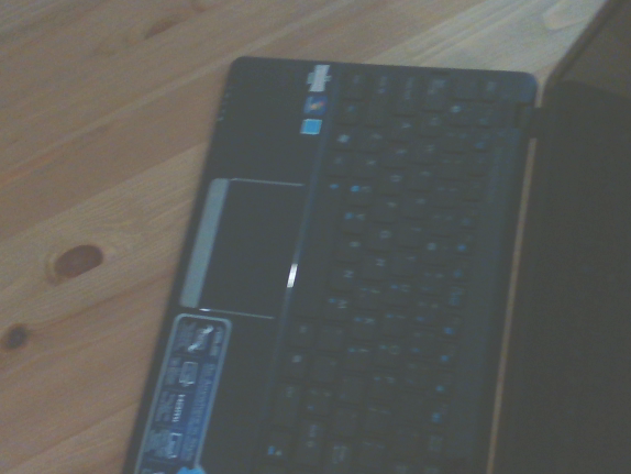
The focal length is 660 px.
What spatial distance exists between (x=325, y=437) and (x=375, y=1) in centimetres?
29.9

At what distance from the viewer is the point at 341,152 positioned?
1.354ft

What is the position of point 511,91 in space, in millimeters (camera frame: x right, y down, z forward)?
(122, -90, 416)

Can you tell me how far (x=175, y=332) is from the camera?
0.401 metres

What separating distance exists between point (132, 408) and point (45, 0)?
0.306m

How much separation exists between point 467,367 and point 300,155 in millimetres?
163

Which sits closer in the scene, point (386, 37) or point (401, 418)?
point (401, 418)

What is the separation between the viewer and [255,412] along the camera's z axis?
0.370 meters

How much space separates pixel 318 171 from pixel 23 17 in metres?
0.260

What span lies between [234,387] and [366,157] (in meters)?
0.158

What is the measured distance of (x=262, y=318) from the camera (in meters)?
0.387

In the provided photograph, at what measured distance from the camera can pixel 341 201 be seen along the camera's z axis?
0.403 metres

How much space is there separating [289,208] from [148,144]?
0.117 m

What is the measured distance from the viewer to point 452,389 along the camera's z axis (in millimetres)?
366

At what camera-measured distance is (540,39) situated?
453 millimetres

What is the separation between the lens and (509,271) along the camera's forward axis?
0.384m

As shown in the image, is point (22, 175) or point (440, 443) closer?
point (440, 443)

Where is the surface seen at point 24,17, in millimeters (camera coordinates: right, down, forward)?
(-213, -161, 493)

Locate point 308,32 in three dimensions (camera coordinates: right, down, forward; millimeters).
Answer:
(-5, -144, 470)

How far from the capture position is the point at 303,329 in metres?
0.381
